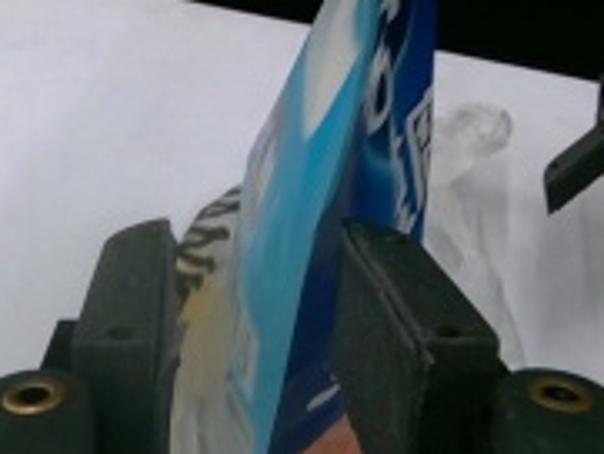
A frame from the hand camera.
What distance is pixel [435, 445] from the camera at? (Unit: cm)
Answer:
About 8.0 centimeters
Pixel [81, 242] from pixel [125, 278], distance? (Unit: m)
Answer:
About 0.311 meters
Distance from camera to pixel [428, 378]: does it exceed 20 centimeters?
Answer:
No
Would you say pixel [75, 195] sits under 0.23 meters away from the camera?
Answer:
No
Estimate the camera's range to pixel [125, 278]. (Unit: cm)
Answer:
About 8.8 centimeters
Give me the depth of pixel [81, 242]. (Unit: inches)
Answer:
About 15.1 inches
